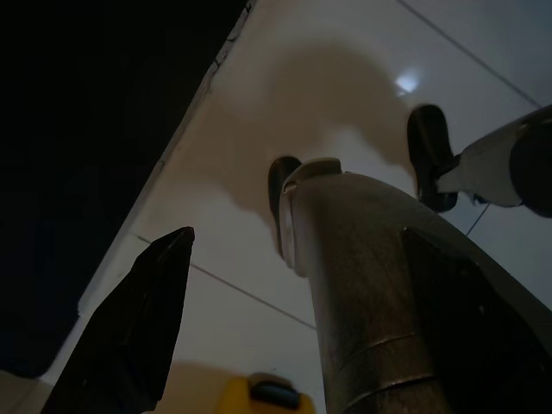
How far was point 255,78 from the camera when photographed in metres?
0.53

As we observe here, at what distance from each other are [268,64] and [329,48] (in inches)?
3.87

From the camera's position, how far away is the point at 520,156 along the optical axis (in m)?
0.31

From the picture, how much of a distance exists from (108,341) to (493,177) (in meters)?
0.40

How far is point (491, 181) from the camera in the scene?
1.214ft

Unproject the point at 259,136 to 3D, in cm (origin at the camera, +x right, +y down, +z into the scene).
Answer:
(-2.7, -11.3, 55.0)

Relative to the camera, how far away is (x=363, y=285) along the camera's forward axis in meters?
0.12

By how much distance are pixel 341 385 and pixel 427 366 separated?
0.02 meters

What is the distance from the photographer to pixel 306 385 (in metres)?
0.67

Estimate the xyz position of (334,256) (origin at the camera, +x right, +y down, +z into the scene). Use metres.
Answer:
(0.023, 0.020, 0.138)

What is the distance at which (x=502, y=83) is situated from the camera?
1.903 feet

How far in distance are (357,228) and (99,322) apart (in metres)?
0.10

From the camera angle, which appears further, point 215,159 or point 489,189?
point 215,159

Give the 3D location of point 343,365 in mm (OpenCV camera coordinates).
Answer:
(19, 45, 98)

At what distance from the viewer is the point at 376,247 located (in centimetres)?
12.9

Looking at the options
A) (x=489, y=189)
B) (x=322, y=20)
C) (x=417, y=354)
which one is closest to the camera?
(x=417, y=354)

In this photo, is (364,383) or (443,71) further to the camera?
(443,71)

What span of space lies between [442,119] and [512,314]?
0.58 m

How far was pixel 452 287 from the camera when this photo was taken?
8.2 cm

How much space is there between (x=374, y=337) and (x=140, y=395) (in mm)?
62

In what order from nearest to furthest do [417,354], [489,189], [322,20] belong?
[417,354] → [489,189] → [322,20]

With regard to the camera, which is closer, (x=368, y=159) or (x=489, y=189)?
(x=489, y=189)

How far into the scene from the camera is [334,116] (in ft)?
1.82
